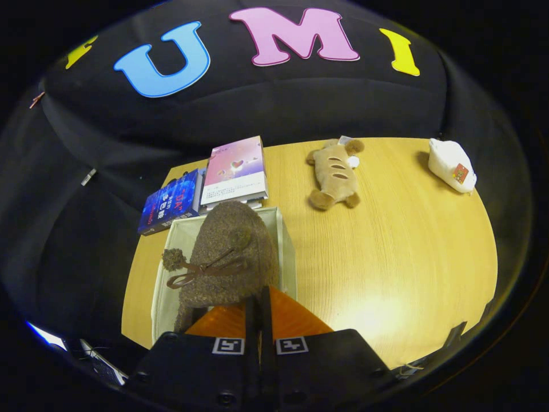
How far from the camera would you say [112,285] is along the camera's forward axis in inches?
22.50

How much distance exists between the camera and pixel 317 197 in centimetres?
41.3

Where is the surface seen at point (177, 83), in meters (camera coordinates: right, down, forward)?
(-0.303, -0.467, 0.423)

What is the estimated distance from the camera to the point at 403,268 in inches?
12.22

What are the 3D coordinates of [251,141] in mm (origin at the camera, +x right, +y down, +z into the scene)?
(-67, -225, 531)

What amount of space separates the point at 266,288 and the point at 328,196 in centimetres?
31.7

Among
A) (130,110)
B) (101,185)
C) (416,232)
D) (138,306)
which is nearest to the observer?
(416,232)

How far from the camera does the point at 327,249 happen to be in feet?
1.258

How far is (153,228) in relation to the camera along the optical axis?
52.1 centimetres

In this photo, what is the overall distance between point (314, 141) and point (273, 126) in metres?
0.156

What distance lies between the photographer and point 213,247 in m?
0.149

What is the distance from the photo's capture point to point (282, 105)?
0.541m

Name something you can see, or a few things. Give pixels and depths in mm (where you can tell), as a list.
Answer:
- wooden table (404,257): 323 mm
- brown fuzzy shoe (229,257): 140 mm
- plush toy (335,175): 421 mm
- white pouch (452,165)
- box (287,240)

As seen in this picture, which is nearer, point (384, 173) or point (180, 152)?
point (384, 173)

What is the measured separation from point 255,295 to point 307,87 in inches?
25.17

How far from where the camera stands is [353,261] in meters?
0.354

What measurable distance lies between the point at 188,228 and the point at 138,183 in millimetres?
750

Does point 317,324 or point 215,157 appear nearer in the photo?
point 317,324
